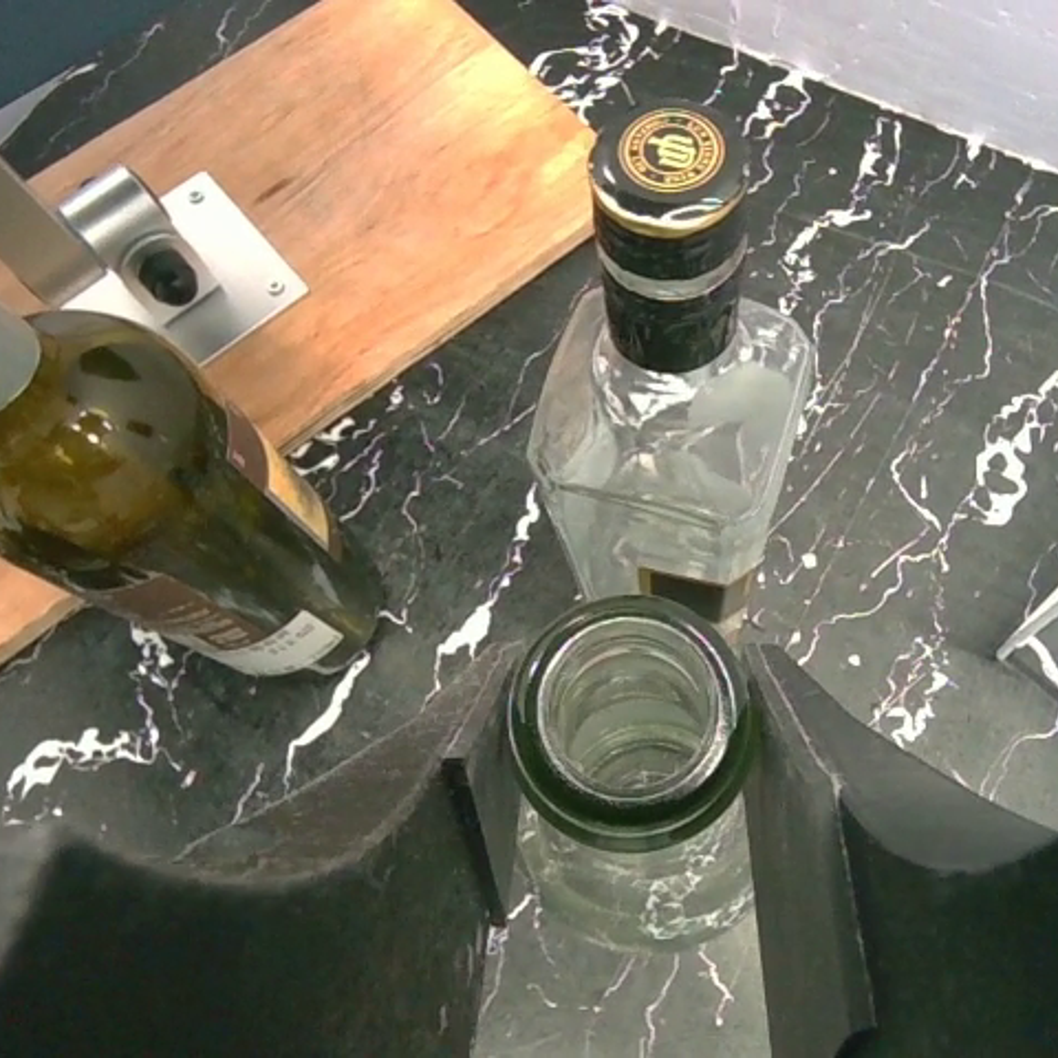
Question: More than 7 millimetres wide: is that true of the gold label located at (668,142)? Answer in JSON.
Answer: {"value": true}

Question: Need the closer of the wooden board and the gold label located at (668,142) to the camera. Answer in JSON.
Answer: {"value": "gold label"}

Question: Checking: how far is the bottle located at (111,474) from the gold label located at (668,142), in millimeters? Answer in JSON.
Answer: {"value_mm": 168}

